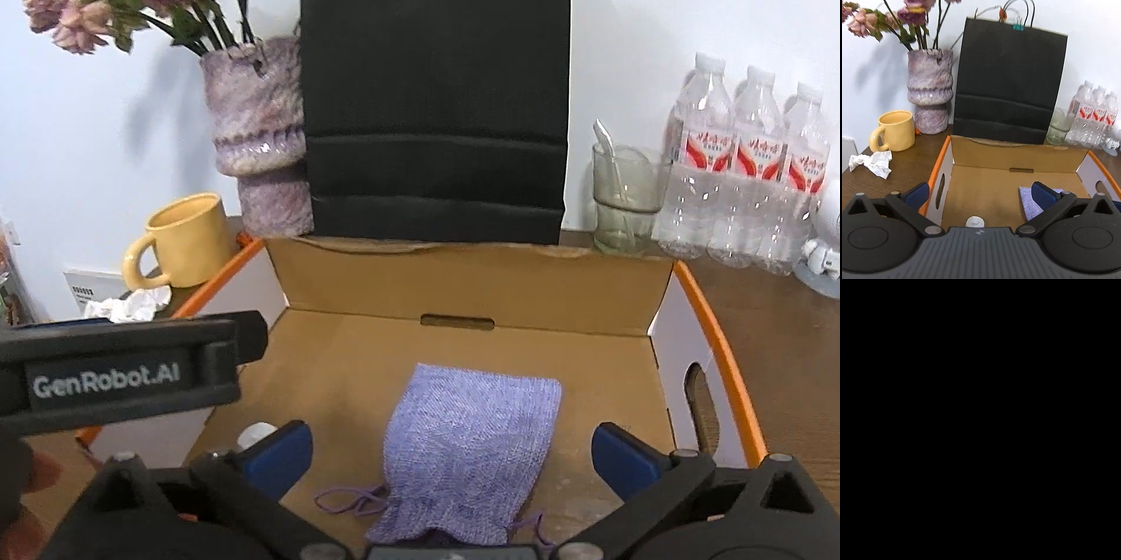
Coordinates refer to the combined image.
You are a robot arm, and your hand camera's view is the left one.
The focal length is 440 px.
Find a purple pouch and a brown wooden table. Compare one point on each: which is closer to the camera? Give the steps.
Purple pouch: pixel (470, 451), depth ~ 23.2 cm
Brown wooden table: pixel (807, 369), depth ~ 29.3 cm
Compare the depths: 23.2 < 29.3
Closer to the camera: purple pouch
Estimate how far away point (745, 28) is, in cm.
31.5
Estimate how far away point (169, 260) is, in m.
0.405
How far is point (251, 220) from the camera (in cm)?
48.3
